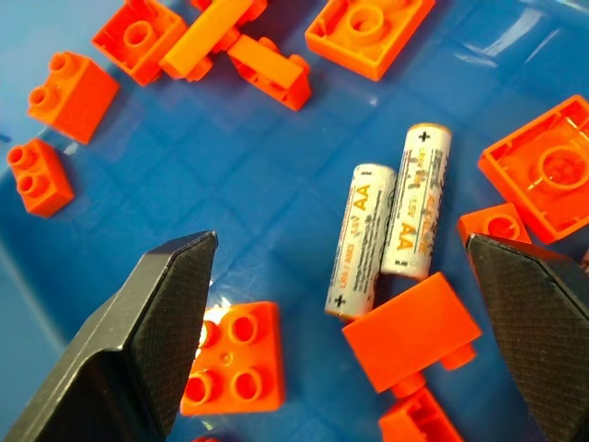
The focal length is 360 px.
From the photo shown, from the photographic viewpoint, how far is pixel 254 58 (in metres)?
0.136

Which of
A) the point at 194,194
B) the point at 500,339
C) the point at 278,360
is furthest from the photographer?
the point at 194,194

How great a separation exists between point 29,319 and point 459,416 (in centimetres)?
16.0

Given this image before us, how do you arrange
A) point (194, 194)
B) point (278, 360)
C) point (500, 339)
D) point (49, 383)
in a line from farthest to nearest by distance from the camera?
1. point (194, 194)
2. point (278, 360)
3. point (500, 339)
4. point (49, 383)

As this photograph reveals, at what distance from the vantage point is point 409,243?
11.0 centimetres

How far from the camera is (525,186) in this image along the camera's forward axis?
0.112 metres

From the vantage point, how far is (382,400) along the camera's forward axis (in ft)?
0.363

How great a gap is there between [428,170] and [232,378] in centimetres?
8.8

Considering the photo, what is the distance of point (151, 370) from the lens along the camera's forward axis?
63 millimetres

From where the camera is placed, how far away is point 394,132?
0.132 meters

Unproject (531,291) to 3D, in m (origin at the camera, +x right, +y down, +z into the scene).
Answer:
(0.051, 0.015, 0.075)

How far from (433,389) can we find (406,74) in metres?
0.110

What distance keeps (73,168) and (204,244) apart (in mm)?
103

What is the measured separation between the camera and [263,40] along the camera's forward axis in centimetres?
14.0

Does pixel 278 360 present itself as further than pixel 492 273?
Yes

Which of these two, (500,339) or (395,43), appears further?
(395,43)

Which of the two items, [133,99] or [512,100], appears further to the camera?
[133,99]

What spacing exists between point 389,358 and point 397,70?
4.06 inches

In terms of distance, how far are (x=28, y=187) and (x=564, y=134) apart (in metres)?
0.201

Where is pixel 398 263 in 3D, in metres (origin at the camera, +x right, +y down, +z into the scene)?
(0.033, 0.013, 0.110)

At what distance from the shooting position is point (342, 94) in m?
0.140

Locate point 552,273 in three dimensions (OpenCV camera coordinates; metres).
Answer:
(0.052, 0.011, 0.071)

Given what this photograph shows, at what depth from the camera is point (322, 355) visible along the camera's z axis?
0.118 meters
